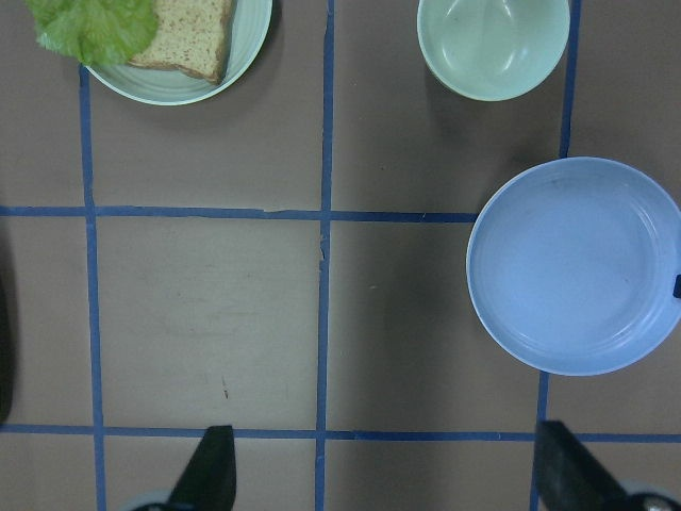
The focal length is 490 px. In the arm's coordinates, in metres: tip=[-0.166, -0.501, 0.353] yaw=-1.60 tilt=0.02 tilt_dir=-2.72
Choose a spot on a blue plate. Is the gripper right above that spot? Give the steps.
Blue plate: at (572, 261)
Where the gripper would land: (352, 269)
Offset right in the picture ≈ 0.230 m
Offset up in the picture ≈ 0.007 m
Picture right, in the arm's axes = (cos(yaw), sin(yaw)) = (cos(-1.60), sin(-1.60)) = (-0.029, -1.000)
Picture up, in the arm's axes = (-sin(yaw), cos(yaw)) = (1.000, -0.029)
Move = offset right * picture right + offset up * picture up = 0.230 * (-0.029, -1.000) + 0.007 * (1.000, -0.029) = (0.000, -0.230) m
New position = tip + move = (-0.166, -0.501) + (0.000, -0.230) = (-0.166, -0.731) m
Distance to move = sqrt(0.000^2 + (-0.230)^2) = 0.230 m
Lined up (within 0.02 m)? 0.230 >= 0.02, so no
